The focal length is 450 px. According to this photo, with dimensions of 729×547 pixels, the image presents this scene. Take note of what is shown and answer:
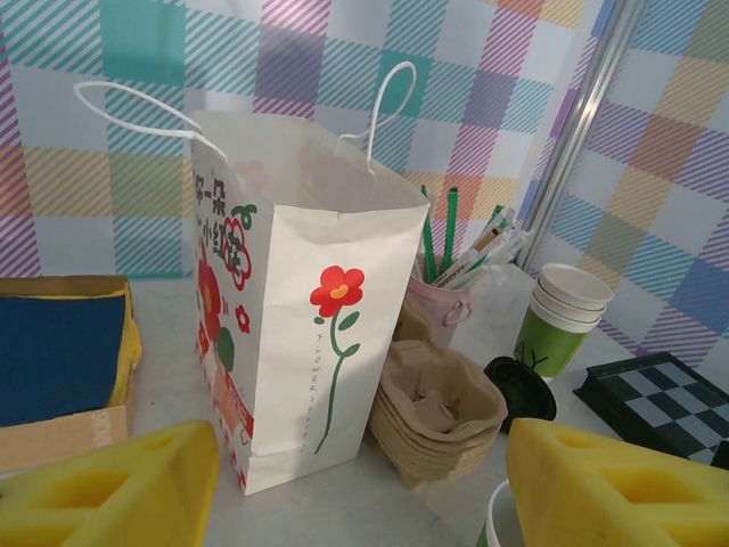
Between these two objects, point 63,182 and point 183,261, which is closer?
point 63,182

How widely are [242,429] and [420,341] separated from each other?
0.637ft

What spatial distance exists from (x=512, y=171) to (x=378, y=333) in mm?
632

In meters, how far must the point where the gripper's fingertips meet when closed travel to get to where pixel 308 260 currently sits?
0.194

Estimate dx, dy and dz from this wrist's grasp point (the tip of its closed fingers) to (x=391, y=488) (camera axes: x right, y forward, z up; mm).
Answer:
(30, 320, -163)

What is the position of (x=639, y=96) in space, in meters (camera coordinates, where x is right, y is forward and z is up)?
(0.480, 0.756, 0.305)

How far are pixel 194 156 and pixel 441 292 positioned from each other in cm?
30.7

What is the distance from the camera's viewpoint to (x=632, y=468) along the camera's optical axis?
0.228 feet

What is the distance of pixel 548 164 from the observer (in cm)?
88.6

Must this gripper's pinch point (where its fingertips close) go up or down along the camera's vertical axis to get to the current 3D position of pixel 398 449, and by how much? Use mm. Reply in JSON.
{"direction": "down", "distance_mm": 113}

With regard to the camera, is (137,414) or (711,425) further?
(711,425)

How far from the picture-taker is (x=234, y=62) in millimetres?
561

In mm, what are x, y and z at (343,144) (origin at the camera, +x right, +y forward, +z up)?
(-13, 400, 117)

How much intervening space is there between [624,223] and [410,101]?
442 mm

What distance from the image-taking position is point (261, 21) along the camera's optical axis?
550 mm

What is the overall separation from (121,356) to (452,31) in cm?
62.1

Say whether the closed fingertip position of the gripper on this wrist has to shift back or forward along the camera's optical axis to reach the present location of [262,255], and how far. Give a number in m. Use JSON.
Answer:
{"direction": "forward", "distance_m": 0.177}

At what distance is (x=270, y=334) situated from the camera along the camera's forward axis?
0.974ft

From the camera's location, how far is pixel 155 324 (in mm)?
545

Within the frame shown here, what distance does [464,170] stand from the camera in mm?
806

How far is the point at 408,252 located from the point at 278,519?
246 mm

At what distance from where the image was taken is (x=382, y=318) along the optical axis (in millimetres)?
339

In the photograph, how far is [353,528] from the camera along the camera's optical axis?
0.373 meters

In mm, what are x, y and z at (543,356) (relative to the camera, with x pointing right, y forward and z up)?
(238, 572, -104)

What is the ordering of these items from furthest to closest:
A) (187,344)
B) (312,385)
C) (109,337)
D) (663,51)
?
(663,51)
(187,344)
(109,337)
(312,385)

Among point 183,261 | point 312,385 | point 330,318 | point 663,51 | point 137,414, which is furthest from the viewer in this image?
point 663,51

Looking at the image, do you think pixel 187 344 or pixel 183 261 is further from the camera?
pixel 183 261
